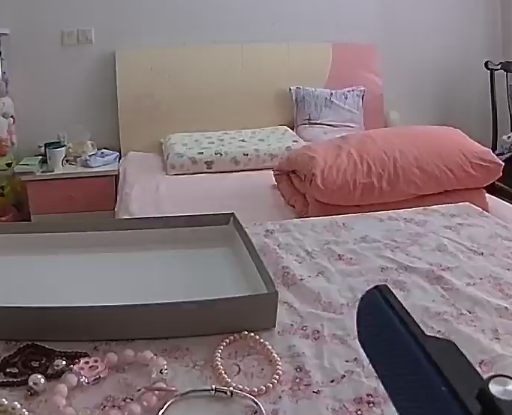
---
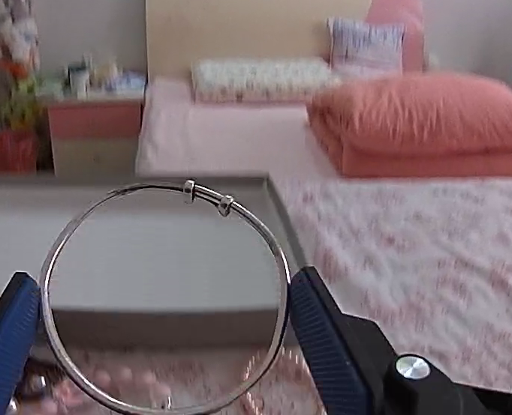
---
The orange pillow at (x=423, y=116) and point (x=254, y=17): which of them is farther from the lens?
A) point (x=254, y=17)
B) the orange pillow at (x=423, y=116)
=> A) point (x=254, y=17)
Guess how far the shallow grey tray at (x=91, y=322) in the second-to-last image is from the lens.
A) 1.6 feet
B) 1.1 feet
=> B) 1.1 feet
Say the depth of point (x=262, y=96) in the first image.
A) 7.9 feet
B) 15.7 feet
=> A) 7.9 feet
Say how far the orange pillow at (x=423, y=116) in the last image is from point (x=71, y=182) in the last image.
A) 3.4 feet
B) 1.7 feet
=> A) 3.4 feet
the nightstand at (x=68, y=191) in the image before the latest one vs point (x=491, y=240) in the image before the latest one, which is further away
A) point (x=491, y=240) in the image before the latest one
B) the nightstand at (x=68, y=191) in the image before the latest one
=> B) the nightstand at (x=68, y=191) in the image before the latest one
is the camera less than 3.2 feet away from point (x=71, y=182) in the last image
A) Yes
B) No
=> A) Yes
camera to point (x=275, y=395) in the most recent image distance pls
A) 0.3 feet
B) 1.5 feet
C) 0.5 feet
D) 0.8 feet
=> D) 0.8 feet
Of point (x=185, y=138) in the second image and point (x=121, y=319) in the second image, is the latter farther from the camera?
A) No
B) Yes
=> A) No
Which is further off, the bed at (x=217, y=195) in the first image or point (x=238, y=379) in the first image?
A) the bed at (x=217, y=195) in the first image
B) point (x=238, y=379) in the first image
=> A) the bed at (x=217, y=195) in the first image
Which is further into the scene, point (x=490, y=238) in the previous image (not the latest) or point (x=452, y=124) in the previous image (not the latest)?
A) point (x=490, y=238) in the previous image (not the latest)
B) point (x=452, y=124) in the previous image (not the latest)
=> B) point (x=452, y=124) in the previous image (not the latest)
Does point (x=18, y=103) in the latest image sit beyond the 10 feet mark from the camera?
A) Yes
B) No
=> B) No
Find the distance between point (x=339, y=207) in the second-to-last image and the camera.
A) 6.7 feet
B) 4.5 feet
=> B) 4.5 feet
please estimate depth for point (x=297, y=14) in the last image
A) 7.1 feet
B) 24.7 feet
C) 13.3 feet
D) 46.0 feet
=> A) 7.1 feet
